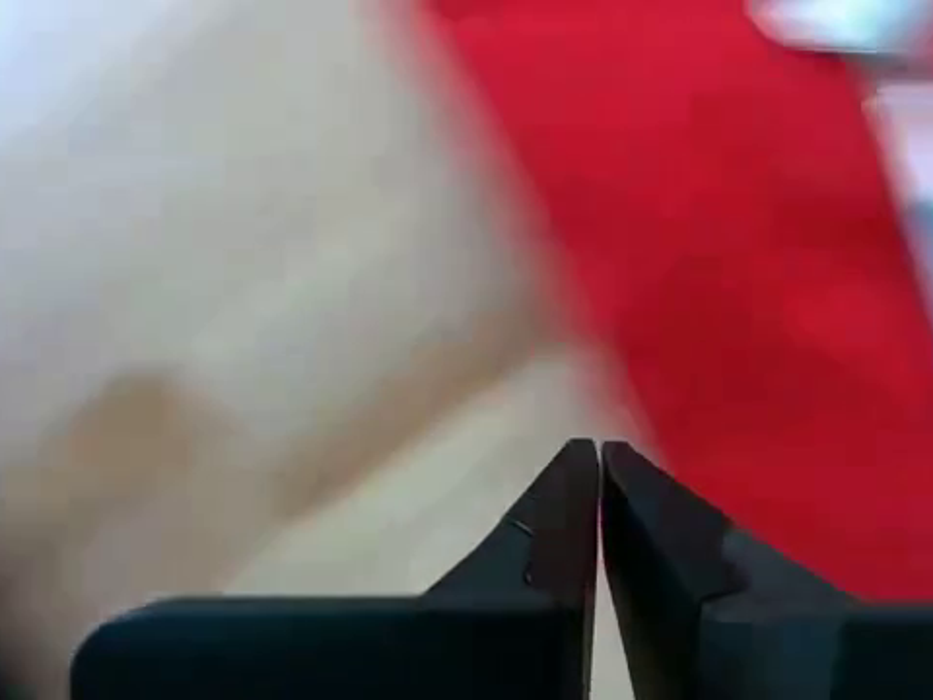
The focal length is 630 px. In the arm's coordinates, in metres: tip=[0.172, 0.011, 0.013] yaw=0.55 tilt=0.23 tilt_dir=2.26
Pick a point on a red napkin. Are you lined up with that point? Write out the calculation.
Red napkin: at (692, 144)
Where the gripper would land: (593, 438)
Error right in the picture ≈ 0.018 m
Error up in the picture ≈ 0.057 m
Picture right, in the arm's axes = (cos(yaw), sin(yaw)) = (cos(0.55), sin(0.55)) = (0.853, 0.523)
Picture up, in the arm's axes = (-sin(yaw), cos(yaw)) = (-0.523, 0.853)
Move = error right × picture right + error up × picture up = 0.018 × (0.853, 0.523) + 0.057 × (-0.523, 0.853) = (-0.014, 0.058) m
Goal = tip + move = (0.172, 0.011) + (-0.014, 0.058) = (0.158, 0.069) m
Distance to move = √((-0.014)² + 0.058²) = 0.060 m
Lined up (within 0.02 m)? 0.060 ≥ 0.02, so no
